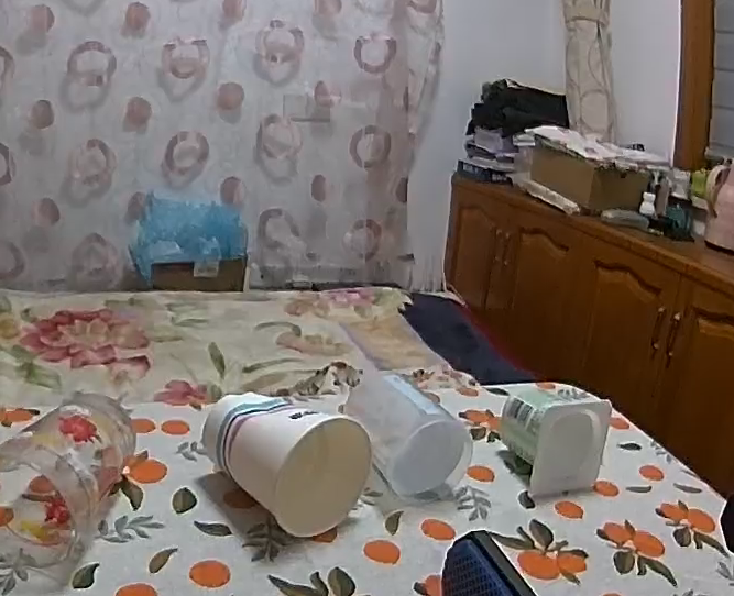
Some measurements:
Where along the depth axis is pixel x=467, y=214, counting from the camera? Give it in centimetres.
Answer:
~250.7 cm
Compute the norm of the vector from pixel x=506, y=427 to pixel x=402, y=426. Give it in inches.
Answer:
~4.1 in
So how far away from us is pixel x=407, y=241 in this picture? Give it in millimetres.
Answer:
~2532 mm
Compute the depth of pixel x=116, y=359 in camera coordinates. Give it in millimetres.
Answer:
~1192 mm
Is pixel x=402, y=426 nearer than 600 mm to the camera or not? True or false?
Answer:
True
